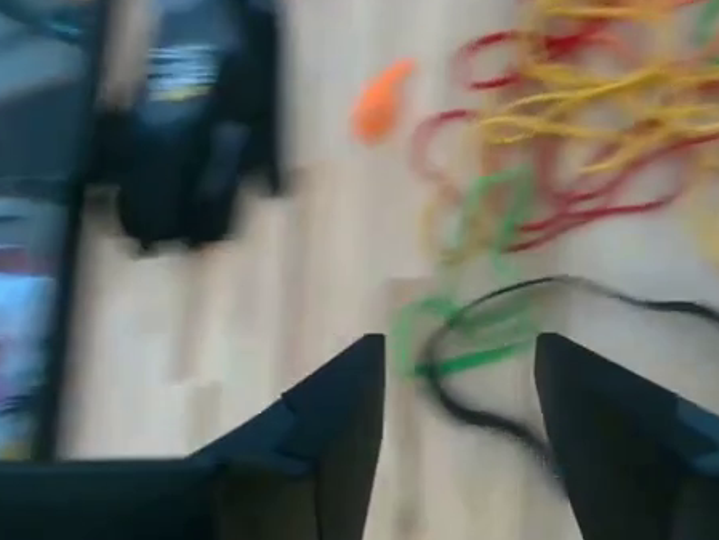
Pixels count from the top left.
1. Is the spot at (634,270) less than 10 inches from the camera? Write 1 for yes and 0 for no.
1
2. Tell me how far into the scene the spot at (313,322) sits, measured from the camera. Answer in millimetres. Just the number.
275
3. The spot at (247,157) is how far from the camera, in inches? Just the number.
12.2
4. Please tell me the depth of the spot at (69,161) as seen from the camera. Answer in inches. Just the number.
15.4
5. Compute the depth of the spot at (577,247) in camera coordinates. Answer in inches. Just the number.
8.1
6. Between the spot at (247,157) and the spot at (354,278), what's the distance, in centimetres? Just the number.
10.4
